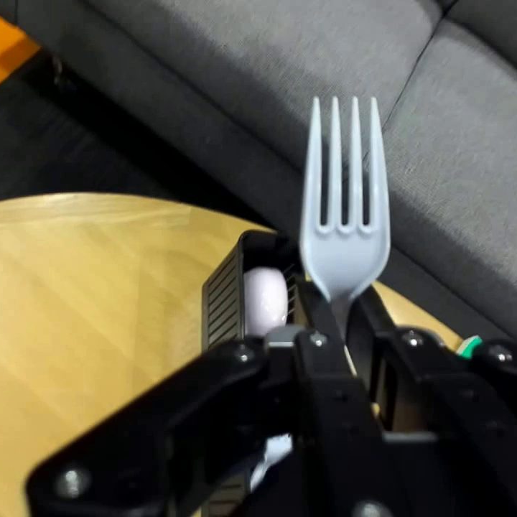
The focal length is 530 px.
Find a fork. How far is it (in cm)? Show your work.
Position in the image: (345, 241)
Opposite edges: (302, 217), (388, 217)
Size in the image = 388 − 302 = 86 px
Real size ≈ 2.7 cm
Distance = focal length × real size ÷ size in the image = 530 × 2.7 ÷ 86 = 16.6 cm
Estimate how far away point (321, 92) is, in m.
0.946
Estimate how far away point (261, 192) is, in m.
1.146
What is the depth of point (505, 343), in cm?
12.3
